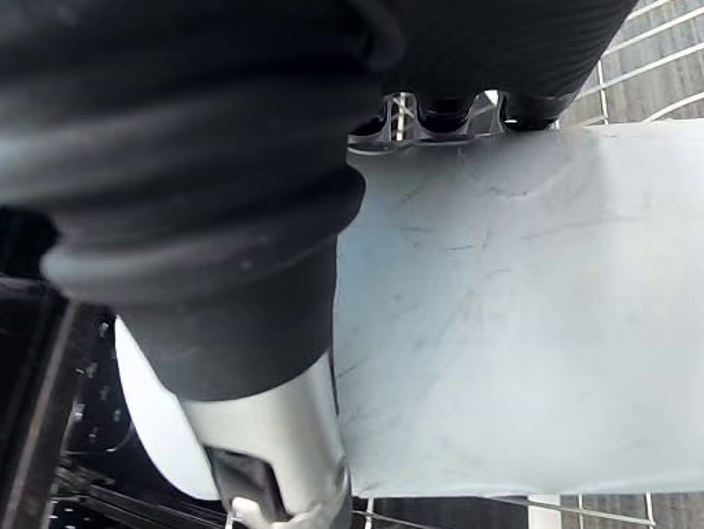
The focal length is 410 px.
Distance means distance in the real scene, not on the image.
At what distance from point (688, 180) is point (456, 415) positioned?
0.229ft

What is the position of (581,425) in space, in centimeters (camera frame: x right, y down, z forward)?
(4.7, 3.3, 8.2)

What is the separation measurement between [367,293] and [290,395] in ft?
0.095

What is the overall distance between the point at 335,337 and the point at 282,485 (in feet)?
0.095

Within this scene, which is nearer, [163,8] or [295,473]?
[163,8]

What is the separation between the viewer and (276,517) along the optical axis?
0.070 meters

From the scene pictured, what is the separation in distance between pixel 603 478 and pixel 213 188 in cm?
9.4

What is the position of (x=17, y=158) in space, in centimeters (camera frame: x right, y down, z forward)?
(-3.3, -1.0, 4.3)

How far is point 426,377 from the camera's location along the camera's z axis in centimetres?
8.5

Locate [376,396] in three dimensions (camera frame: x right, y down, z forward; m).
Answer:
(0.005, 0.028, 0.086)

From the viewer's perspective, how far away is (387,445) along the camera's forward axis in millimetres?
85

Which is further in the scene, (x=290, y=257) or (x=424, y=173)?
(x=424, y=173)

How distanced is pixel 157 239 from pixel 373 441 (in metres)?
0.061

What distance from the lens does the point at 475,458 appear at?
8.3 centimetres

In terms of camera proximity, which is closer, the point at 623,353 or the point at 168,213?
the point at 168,213

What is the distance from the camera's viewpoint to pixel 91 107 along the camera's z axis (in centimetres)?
4.1

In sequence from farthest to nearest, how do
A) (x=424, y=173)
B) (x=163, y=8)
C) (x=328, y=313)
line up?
(x=424, y=173) → (x=328, y=313) → (x=163, y=8)

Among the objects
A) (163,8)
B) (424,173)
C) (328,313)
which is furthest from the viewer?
(424,173)

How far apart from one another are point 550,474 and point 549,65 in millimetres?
80

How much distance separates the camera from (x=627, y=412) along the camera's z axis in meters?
0.082

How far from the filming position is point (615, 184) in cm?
8.7

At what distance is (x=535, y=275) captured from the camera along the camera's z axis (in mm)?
85

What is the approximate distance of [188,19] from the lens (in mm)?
40
